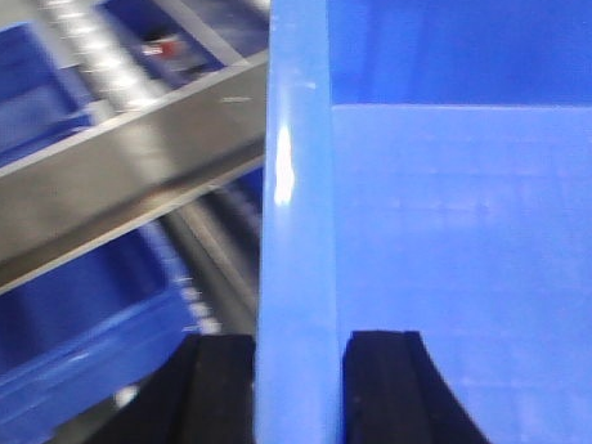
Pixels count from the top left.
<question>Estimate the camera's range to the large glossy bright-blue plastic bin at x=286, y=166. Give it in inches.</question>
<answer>The depth is 5.3 in.</answer>
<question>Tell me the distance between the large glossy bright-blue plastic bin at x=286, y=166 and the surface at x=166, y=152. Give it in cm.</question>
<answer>The distance is about 36.0 cm.</answer>
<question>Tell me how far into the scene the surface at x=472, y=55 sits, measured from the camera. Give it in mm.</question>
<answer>It's about 308 mm away.</answer>
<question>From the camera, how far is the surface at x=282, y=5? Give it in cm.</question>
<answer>Close to 17.4 cm.</answer>
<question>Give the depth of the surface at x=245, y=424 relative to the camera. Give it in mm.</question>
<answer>Approximately 95 mm.</answer>
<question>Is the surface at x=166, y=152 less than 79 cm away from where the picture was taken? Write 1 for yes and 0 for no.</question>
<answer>1</answer>
